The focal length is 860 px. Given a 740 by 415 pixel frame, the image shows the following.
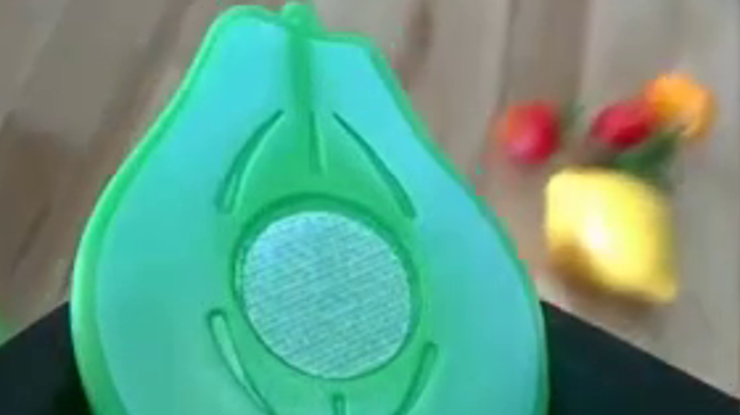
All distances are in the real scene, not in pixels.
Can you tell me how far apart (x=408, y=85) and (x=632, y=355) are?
28.3 centimetres

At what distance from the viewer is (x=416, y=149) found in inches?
3.76

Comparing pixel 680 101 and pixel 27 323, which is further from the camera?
pixel 680 101

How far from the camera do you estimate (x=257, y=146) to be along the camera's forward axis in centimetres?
9.0

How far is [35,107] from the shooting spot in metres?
0.286

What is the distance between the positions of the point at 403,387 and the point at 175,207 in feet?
0.093

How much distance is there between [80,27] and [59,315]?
244 mm

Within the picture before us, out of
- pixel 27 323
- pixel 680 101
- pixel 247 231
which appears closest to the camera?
pixel 247 231

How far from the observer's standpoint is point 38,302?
26.1 centimetres

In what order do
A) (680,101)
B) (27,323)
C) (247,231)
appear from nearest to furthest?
1. (247,231)
2. (27,323)
3. (680,101)

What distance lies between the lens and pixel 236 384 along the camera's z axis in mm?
80

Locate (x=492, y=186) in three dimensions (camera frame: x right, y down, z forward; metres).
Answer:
(0.048, -0.009, 0.363)

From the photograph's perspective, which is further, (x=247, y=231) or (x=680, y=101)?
(x=680, y=101)

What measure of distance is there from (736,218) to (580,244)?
0.115 metres

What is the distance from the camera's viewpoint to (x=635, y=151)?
0.372 m

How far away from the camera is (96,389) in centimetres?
7.6

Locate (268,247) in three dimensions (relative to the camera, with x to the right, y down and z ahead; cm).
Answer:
(-1.0, 0.4, 8.6)

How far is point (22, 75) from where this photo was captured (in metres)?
0.289

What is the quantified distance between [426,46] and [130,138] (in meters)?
0.144

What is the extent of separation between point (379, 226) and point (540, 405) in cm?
2.4

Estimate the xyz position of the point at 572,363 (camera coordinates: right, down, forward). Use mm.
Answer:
(19, 15, 89)

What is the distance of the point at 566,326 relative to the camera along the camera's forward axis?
0.321ft

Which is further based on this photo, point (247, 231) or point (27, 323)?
point (27, 323)
